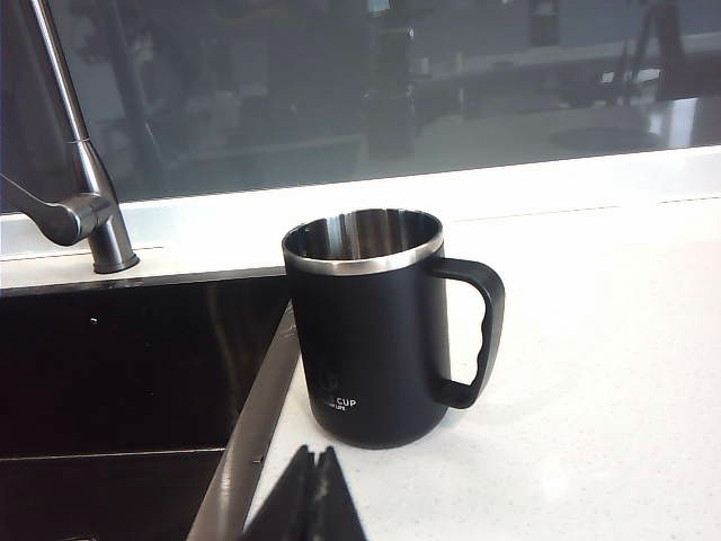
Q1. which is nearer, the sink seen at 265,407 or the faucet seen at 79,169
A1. The sink.

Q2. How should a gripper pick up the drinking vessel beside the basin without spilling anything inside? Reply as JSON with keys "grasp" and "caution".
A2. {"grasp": "Close the jaws around the handle on its right side", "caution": "Keep it upright and lift slowly, away from the sink edge"}

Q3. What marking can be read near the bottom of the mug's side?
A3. Pale lettering near the bottom includes the word "CUP".

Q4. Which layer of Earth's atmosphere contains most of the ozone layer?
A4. The stratosphere

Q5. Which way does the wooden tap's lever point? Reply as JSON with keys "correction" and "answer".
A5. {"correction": "The tap is not wooden; it looks like grey metal", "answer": "The lever points to the left"}

